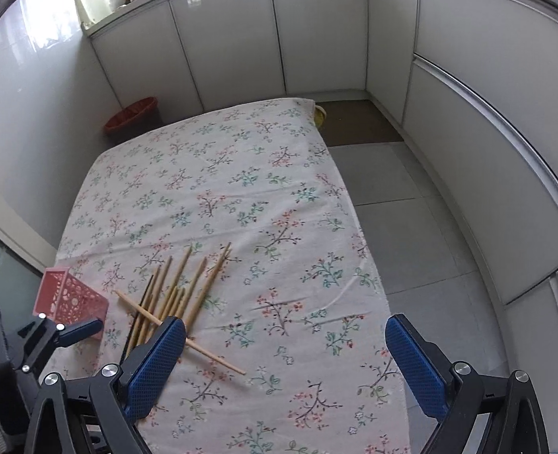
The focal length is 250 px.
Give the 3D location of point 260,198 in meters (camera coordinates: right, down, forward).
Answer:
(-0.028, -0.044, 0.376)

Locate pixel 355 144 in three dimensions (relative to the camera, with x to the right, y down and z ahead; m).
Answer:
(0.304, -0.337, 0.917)

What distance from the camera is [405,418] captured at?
0.17 m

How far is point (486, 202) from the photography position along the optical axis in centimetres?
45.1

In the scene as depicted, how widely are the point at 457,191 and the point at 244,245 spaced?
63.7 cm

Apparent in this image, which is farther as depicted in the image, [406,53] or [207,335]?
[406,53]

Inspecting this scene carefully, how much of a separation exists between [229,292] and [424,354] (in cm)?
25.4

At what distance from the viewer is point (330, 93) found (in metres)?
1.07

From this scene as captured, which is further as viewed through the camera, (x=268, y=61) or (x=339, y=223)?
(x=268, y=61)

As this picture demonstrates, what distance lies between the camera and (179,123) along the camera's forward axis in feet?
1.84

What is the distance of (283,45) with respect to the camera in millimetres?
845

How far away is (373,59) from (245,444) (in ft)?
4.18

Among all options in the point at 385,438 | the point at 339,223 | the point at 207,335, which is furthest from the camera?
the point at 339,223

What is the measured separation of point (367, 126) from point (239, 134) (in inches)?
28.75

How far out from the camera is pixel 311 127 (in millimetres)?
496

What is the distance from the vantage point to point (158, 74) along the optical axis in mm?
852

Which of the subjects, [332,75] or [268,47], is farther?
[332,75]

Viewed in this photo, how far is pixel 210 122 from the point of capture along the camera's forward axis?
1.755ft

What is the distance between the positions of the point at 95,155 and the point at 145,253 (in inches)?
29.27

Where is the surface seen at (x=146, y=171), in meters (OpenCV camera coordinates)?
(-0.287, -0.126, 0.469)

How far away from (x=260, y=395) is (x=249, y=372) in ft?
0.09

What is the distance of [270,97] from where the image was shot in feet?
3.47

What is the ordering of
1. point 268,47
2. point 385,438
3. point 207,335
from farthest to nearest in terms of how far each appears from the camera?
1. point 268,47
2. point 207,335
3. point 385,438
